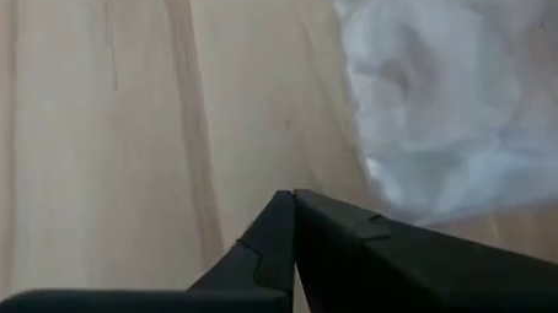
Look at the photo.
Which is farther from the spot the photo was taken from, the spot at pixel x=322, y=306 or the spot at pixel x=78, y=70?
Answer:
The spot at pixel x=78, y=70 is further.
How much distance separates the camera from the spot at pixel x=317, y=127 in cm? Roughly is fine.
Answer:
The camera is 11 cm from the spot at pixel x=317, y=127.
What distance is the spot at pixel x=54, y=17 from the camera at in cm? Roughly is fine.
Answer:
I'd say 12 cm.
Find the distance between the spot at pixel x=422, y=190 and the camera. Report lengths in cm. Roughly is fine.
Answer:
Looks like 11 cm.
If I'm looking through this camera, how far away is the spot at pixel x=101, y=189 in cm? Roughly is fine.
Answer:
It's roughly 12 cm from the lens.
If I'm looking through this camera, how far away is the spot at pixel x=203, y=50 in cm? Roughly is fine.
Answer:
12 cm or so.
